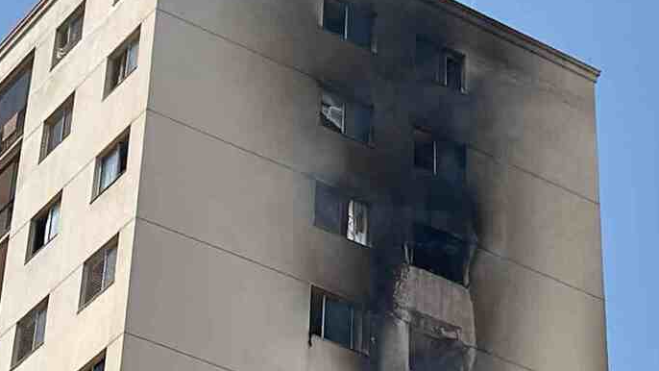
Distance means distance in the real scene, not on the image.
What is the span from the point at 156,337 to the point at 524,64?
1741cm

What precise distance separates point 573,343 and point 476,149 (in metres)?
6.10

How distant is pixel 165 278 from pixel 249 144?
16.5ft

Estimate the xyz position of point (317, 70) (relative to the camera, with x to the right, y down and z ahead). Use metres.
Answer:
(-0.32, -3.07, 53.35)

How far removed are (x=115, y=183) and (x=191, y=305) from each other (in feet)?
13.6

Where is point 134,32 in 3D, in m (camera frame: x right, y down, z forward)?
(-5.09, -3.99, 52.13)

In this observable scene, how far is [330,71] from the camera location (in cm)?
5369

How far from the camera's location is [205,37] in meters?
51.8

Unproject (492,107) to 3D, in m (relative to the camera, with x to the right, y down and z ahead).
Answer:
(4.69, -2.26, 57.26)

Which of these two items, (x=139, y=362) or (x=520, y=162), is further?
(x=520, y=162)

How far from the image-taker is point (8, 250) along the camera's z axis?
54050 mm

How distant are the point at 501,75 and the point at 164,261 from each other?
1475cm

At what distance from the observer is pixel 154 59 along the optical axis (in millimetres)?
50453

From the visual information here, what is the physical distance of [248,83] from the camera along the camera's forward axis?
51.7 metres

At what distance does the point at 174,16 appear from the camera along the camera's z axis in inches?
2031

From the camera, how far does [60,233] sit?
2030 inches

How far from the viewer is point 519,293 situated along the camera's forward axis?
54.1 m

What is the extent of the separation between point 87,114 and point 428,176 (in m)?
9.39

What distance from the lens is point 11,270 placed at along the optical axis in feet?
174

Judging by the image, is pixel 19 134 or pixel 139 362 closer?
pixel 139 362
